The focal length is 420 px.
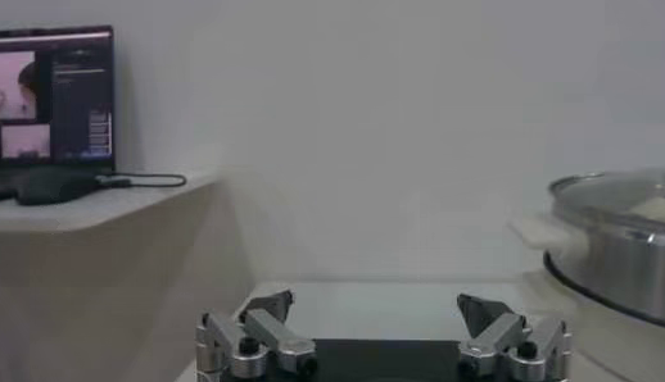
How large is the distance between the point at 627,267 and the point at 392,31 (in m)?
0.51

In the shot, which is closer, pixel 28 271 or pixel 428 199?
pixel 428 199

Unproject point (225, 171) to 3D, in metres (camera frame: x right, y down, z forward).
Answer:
(-0.189, -0.035, 0.764)

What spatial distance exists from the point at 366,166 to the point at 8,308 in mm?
792

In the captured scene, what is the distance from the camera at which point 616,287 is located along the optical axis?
29.1 cm

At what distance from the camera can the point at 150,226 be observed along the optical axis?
809mm

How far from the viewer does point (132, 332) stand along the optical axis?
0.85 meters

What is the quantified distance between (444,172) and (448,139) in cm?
5.5

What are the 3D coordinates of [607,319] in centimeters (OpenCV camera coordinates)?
(20.8, 9.7, 30.2)

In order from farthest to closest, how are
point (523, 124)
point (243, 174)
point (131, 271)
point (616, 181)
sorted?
1. point (131, 271)
2. point (243, 174)
3. point (523, 124)
4. point (616, 181)

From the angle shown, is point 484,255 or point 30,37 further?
point 30,37

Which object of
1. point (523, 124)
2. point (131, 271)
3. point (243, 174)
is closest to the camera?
point (523, 124)

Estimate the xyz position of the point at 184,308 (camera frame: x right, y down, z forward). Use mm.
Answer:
(-284, 226, 826)

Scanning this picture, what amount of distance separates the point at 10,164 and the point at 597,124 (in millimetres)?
994

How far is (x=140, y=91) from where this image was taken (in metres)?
0.77

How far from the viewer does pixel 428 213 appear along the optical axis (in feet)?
2.32

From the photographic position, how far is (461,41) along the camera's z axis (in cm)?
65.8

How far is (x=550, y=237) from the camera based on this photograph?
327mm

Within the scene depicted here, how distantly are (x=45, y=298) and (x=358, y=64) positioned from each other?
77.1 cm

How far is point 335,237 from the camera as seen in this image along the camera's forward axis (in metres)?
0.74

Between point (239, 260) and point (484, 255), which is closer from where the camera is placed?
point (484, 255)

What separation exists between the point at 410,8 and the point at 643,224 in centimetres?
51.1

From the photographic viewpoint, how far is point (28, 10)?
0.79m
